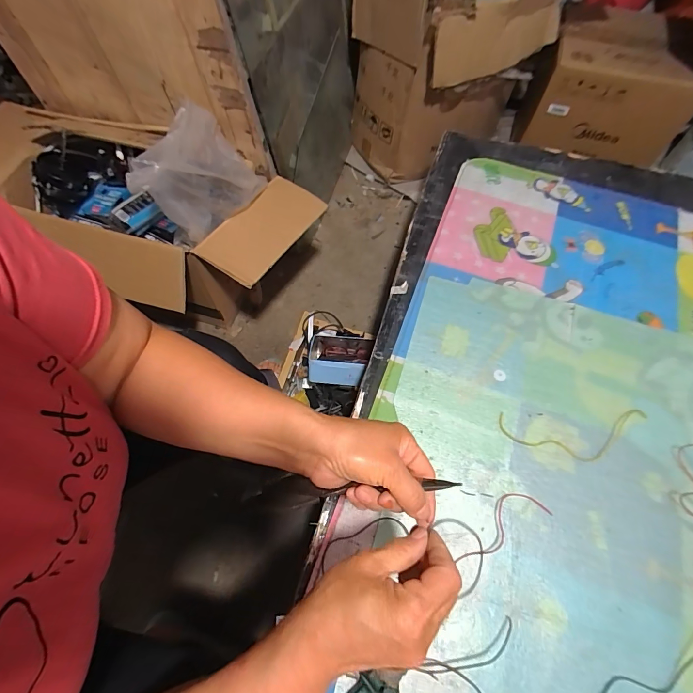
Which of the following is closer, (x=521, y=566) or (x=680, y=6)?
(x=521, y=566)

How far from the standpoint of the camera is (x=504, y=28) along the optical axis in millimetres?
775

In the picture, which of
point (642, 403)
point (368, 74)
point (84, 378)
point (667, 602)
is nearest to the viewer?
point (84, 378)

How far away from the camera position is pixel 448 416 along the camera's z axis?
0.538 meters

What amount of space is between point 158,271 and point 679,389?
88.4 cm

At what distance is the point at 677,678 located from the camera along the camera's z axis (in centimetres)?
40.2

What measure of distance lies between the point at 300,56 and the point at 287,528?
111.4 centimetres

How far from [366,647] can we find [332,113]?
3.544 ft

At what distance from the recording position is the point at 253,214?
27.16 inches

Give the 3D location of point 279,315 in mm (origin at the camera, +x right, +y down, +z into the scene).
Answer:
(-173, -79, 932)

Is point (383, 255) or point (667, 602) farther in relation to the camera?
point (383, 255)

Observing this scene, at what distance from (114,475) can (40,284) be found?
0.152 m

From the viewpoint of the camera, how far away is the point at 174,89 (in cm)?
66.8

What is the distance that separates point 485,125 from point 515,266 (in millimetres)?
682

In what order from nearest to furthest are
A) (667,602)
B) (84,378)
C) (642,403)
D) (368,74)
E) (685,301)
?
(84,378) → (667,602) → (642,403) → (685,301) → (368,74)

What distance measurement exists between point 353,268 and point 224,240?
16.94 inches

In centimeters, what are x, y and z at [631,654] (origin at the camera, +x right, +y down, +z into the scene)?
(32.4, 35.0, 41.2)

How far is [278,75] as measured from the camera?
2.521ft

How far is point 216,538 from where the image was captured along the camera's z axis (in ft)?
2.366

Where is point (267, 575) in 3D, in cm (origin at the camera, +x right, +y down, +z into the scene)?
(-14.9, 43.4, 68.7)

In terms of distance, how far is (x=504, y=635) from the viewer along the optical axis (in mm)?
415

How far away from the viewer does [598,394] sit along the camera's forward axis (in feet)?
1.813

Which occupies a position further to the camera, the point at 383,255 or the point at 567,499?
the point at 383,255
